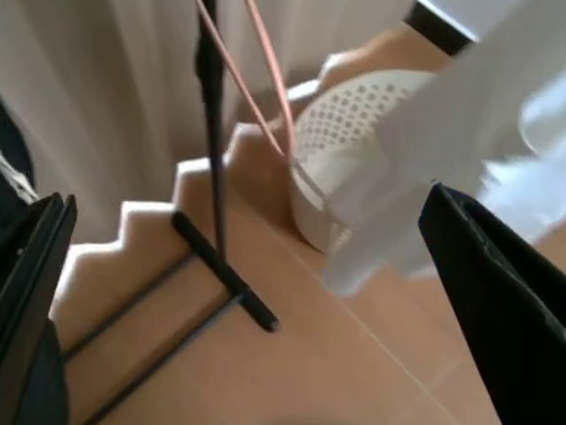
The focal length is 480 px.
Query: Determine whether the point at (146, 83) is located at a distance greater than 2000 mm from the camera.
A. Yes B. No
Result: B.
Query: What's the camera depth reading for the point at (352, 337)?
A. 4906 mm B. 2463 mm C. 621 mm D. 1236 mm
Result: D.
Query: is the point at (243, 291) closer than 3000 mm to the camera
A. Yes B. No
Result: A.
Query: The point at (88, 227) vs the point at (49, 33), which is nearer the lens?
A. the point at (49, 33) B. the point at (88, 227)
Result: A.
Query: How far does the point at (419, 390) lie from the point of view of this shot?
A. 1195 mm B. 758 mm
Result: A.
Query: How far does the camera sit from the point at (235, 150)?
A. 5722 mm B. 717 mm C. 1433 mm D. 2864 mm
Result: C.
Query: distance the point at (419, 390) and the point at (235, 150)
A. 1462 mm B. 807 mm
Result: B.
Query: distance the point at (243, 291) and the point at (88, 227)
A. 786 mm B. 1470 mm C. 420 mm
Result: C.
